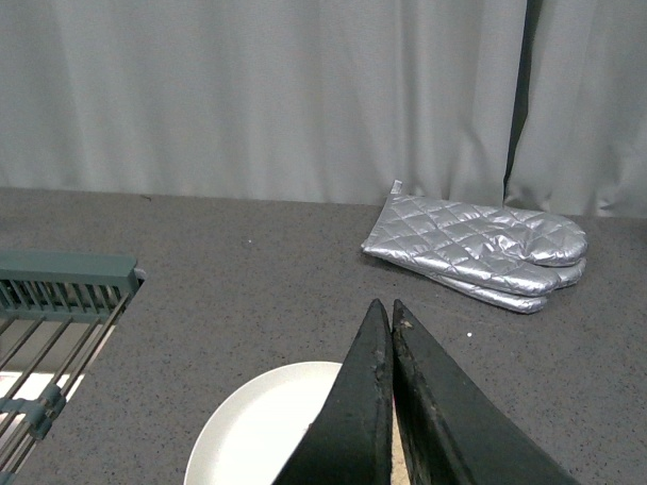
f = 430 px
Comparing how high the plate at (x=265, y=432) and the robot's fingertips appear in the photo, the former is lower.
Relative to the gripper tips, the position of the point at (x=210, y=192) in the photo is higher.
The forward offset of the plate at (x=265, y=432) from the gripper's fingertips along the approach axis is 0.142 metres.
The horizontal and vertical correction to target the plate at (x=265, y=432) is 0.072 metres to the left and 0.248 metres down.
